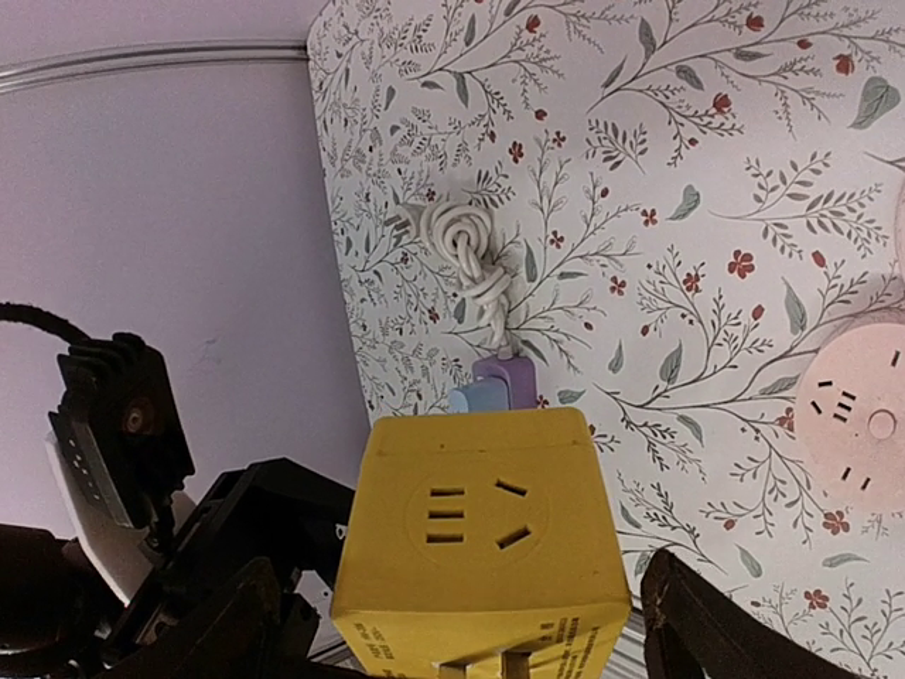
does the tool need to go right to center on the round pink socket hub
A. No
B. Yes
B
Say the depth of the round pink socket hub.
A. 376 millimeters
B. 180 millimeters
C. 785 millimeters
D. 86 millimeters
B
